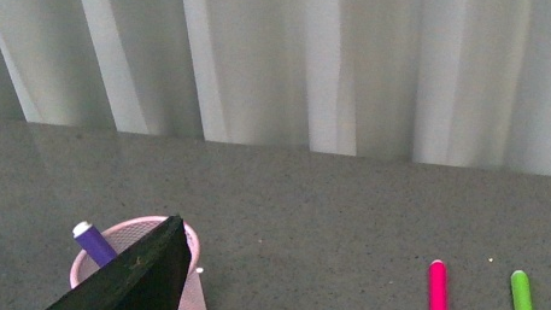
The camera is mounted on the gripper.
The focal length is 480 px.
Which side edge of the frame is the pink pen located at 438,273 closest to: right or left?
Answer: Right.
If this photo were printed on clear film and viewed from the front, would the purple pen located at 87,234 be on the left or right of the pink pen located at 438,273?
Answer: Left.
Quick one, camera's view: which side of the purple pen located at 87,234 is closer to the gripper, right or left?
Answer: Right.
